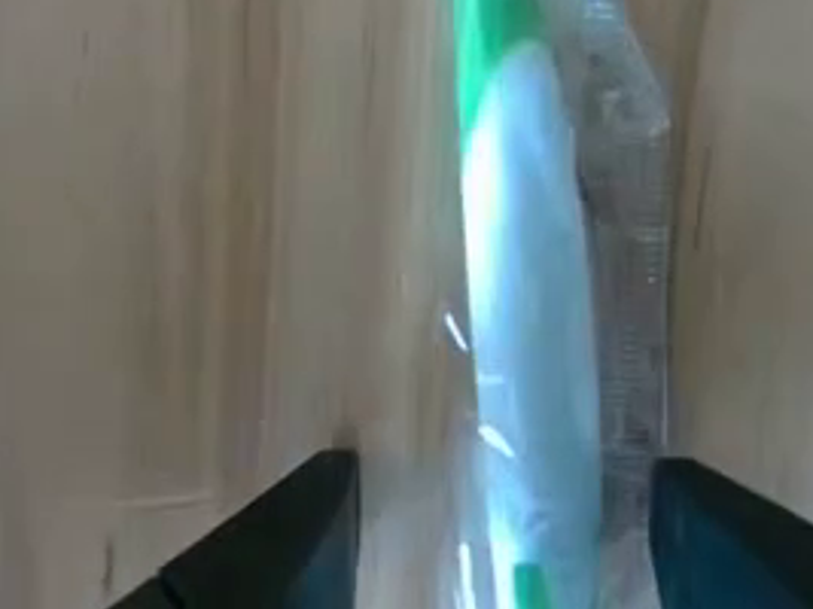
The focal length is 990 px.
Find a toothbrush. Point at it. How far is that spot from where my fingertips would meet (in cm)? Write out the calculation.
Where the fingertips would meet: at (502, 515), depth: about 11.0 cm
Toothbrush: at (531, 290), depth: about 9.2 cm
Forward = object depth - fingertip depth = 9.2 - 11.0 = -1.8 cm
Right of the fingertips: about 0.1 cm
Down from the fingertips: about -2.4 cm
Straight-line distance = sqrt(forward^2 + right^2 + down^2) = sqrt((-1.8)^2 + 0.1^2 + (-2.4)^2) = 3.0 cm
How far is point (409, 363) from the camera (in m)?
0.10
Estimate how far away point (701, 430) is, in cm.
10.8
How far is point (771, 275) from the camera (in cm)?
10.2
